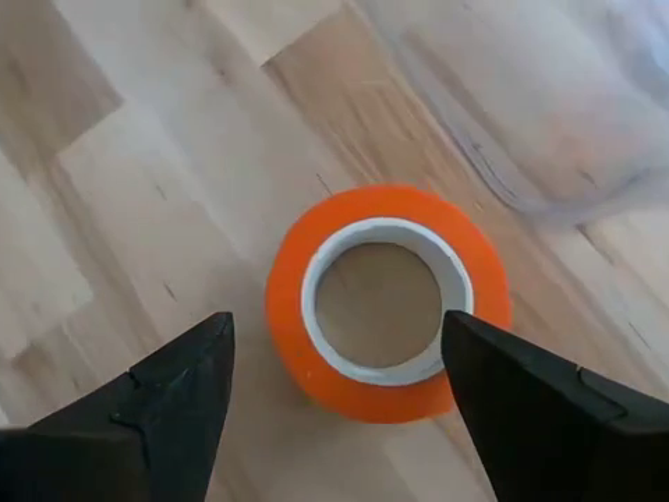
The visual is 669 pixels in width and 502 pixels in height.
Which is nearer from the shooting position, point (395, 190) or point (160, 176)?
point (395, 190)

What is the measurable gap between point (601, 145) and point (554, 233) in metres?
0.033

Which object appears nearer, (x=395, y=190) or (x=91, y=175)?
(x=395, y=190)

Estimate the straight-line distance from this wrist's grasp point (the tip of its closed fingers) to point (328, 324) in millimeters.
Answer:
29

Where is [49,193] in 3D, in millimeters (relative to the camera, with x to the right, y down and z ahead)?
(-96, -19, 145)

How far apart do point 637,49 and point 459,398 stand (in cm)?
13.1

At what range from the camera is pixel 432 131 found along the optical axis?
0.148m

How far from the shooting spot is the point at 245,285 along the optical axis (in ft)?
0.459

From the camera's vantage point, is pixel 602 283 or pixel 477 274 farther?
pixel 602 283

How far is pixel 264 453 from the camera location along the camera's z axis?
13.2 cm

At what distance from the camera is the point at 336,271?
140 millimetres

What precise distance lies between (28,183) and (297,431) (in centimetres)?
12.1

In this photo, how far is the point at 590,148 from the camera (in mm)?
147

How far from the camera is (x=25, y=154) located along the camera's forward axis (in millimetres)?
147

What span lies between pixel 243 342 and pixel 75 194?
0.247ft

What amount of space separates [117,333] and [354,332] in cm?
7.4

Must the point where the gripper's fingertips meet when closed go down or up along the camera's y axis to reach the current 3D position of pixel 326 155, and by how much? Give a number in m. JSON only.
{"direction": "up", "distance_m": 0.049}

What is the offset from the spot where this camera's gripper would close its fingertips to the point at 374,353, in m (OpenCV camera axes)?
(0.009, 0.012, 0.026)

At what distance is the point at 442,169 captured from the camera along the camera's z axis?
0.146 m

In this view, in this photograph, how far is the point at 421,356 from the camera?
13.1 centimetres

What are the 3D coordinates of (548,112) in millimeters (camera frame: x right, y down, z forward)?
(68, -44, 149)

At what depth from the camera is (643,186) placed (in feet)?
0.476

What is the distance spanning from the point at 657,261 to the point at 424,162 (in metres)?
0.075

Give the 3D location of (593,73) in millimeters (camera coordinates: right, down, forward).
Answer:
(83, -57, 151)

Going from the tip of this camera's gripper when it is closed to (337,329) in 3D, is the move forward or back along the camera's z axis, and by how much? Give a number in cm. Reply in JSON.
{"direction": "forward", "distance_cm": 2.8}
